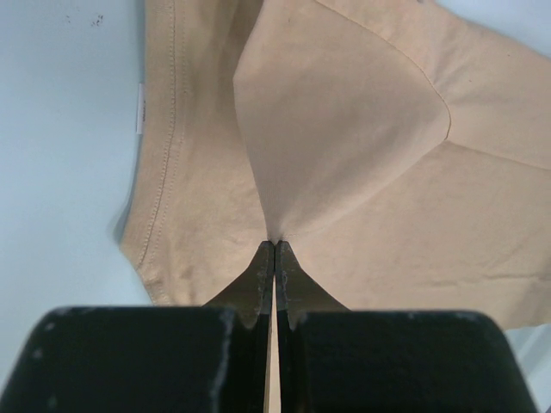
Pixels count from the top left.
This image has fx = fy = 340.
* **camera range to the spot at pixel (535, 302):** 0.514 m.
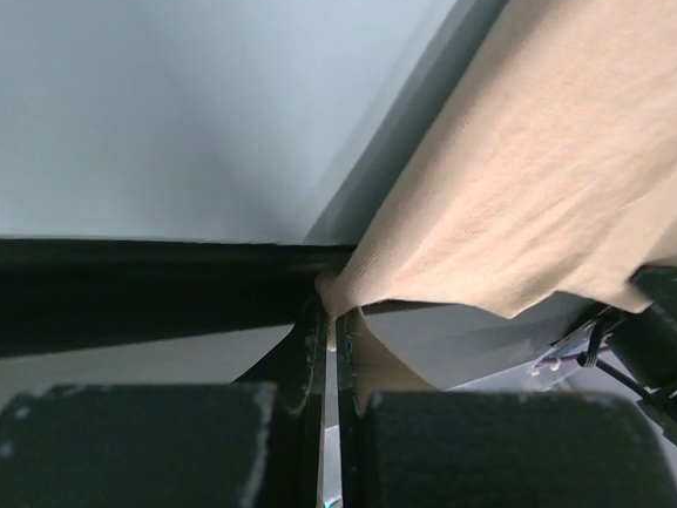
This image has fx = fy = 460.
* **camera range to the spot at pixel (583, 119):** 0.132 m.
